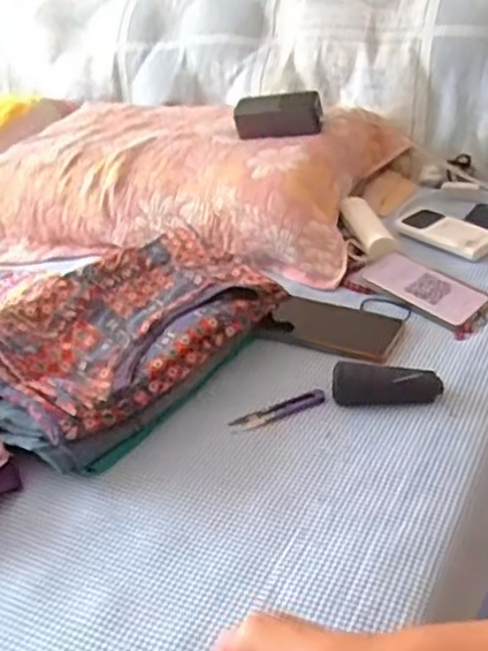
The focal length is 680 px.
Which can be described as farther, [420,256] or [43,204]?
[43,204]

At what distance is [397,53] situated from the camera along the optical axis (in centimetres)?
111.7

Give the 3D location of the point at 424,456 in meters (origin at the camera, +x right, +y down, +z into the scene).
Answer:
(0.168, 0.122, 0.612)

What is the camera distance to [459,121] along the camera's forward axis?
42.04 inches

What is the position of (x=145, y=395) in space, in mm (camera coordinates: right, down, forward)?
(-93, 69, 685)

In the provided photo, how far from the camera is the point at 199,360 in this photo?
0.72 m

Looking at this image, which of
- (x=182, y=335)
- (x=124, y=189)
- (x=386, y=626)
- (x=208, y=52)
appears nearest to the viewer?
(x=386, y=626)

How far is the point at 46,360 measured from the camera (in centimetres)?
70.3

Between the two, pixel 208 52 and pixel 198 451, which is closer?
pixel 198 451

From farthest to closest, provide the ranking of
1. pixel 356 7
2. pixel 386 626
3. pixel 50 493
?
pixel 356 7
pixel 50 493
pixel 386 626

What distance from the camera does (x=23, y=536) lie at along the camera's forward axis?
61.2cm

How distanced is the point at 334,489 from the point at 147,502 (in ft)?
0.54

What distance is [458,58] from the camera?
3.482 ft

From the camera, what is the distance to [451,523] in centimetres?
54.8

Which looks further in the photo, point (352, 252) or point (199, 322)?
point (352, 252)

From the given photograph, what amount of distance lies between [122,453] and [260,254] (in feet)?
1.19

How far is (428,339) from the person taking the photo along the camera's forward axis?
76.2 centimetres

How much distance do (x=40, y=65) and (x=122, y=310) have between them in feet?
3.14

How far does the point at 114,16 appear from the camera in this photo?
139.3cm

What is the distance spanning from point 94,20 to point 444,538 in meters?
1.25

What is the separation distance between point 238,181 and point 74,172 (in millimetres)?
281

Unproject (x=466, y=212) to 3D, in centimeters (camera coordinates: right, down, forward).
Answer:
(34.2, -17.3, 100.9)

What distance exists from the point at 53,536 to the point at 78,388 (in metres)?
0.13
